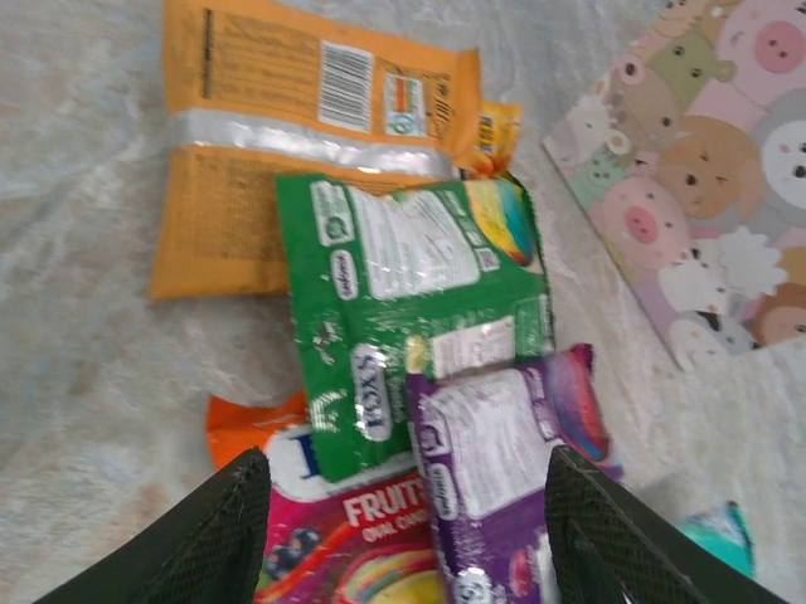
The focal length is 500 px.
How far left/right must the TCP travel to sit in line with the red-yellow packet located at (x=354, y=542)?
0.8 inches to the left.
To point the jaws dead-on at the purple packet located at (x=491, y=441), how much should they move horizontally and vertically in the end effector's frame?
1.5 inches to the right; 3.2 inches down.
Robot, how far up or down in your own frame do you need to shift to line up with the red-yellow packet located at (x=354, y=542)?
4.2 inches down.
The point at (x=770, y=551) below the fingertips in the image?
Yes.
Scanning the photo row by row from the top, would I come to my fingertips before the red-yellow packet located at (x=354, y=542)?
Yes.
